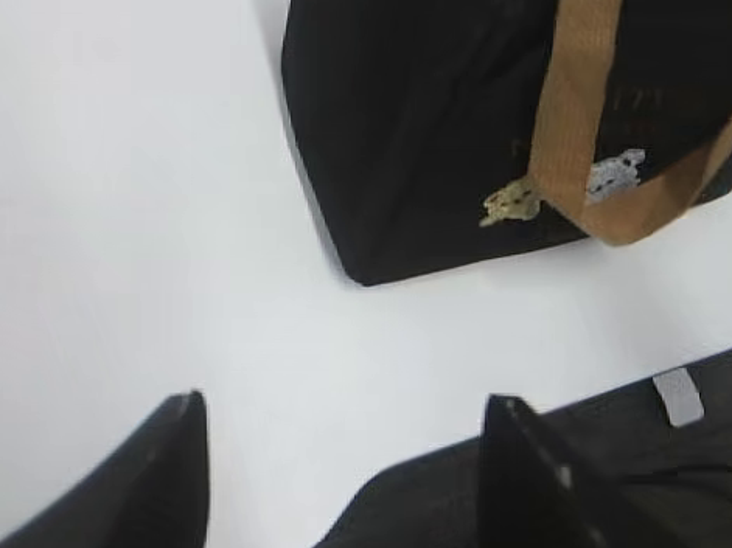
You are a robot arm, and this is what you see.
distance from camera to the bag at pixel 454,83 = 27.6cm.
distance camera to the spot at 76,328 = 37.3cm.
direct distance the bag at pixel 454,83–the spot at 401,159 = 4.6cm.
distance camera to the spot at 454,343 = 39.5cm.
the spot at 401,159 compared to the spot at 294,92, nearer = The spot at 401,159.
